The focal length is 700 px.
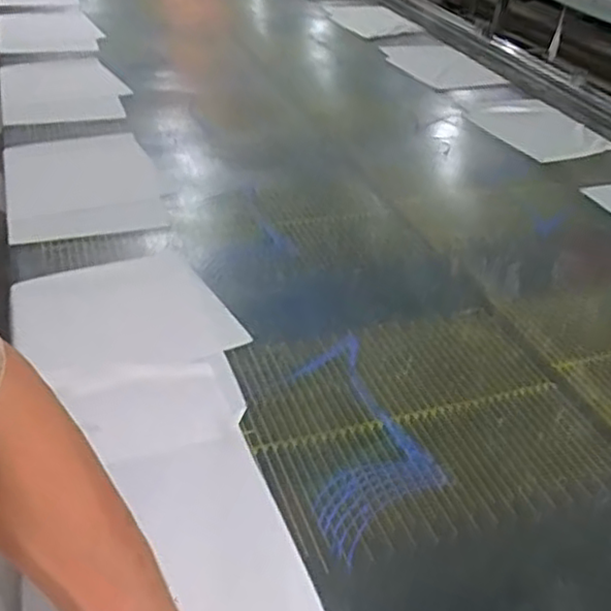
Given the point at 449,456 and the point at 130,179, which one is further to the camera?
the point at 130,179

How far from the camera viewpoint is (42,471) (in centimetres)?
37.9

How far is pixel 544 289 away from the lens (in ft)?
3.04

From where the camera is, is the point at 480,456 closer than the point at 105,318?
Yes

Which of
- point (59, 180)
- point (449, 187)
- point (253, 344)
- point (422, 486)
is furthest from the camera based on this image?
point (449, 187)

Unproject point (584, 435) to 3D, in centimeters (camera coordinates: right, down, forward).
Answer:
(27.6, 12.8, 69.9)

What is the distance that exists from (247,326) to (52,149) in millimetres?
510

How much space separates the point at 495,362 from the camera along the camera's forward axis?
30.46 inches

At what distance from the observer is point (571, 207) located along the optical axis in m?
1.08

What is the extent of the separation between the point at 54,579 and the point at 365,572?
0.26m

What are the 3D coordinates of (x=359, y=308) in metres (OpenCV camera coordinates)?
(0.065, 0.003, 0.843)

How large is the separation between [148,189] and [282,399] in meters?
0.46

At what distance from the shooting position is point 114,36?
1576 mm

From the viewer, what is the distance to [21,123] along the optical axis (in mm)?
1152

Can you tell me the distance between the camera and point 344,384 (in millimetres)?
729

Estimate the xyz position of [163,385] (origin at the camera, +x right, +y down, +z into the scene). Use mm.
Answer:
(-142, 80, 701)

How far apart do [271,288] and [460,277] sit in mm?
263

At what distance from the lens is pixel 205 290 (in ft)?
2.70

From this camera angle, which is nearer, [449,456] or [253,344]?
[449,456]

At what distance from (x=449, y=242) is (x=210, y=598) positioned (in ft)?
2.07

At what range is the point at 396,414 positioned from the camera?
2.298 feet

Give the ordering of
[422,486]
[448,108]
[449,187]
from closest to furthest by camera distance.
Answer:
[422,486]
[449,187]
[448,108]

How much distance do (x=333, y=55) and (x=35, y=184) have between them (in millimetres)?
906
